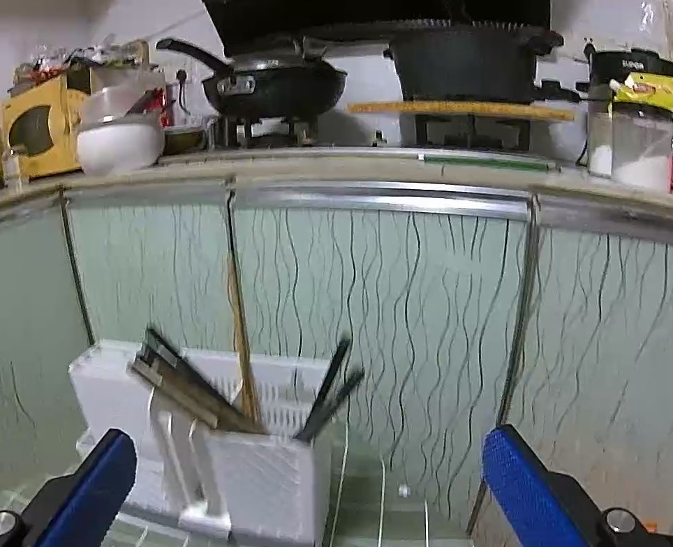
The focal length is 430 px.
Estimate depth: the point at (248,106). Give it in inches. 32.4 in
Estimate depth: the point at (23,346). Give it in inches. 28.3 in
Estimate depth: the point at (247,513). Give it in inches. 12.7 in
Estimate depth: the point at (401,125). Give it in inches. 42.9 in
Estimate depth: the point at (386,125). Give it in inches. 43.5 in
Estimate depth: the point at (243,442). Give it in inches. 11.5 in
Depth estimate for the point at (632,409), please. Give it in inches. 19.9 in
